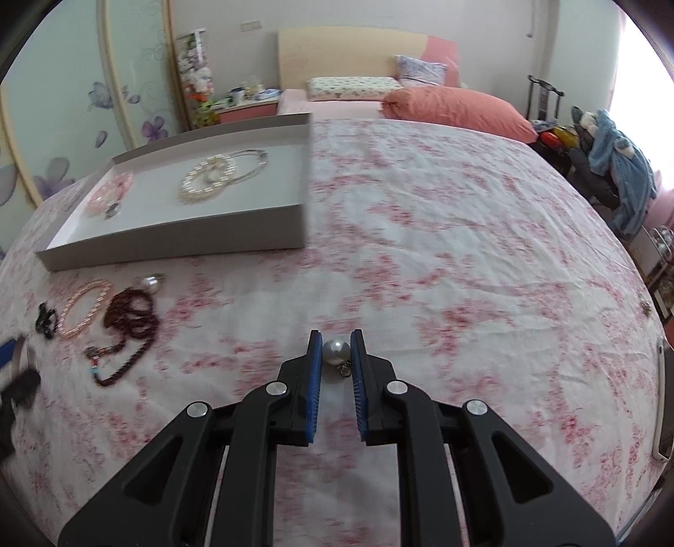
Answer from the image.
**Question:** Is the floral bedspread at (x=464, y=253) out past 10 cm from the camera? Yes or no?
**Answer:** yes

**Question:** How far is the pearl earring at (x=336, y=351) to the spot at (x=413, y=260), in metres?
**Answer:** It comes to 0.082 m.

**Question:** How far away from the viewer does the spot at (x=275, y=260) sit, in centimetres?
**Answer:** The camera is 16.6 cm from the spot at (x=275, y=260).

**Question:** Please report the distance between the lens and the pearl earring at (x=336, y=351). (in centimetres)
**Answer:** Close to 12.0 cm.

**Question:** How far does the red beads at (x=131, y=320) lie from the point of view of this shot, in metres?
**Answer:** It's about 0.131 m away.

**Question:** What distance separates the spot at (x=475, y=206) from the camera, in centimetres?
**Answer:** 20.8 cm or so.

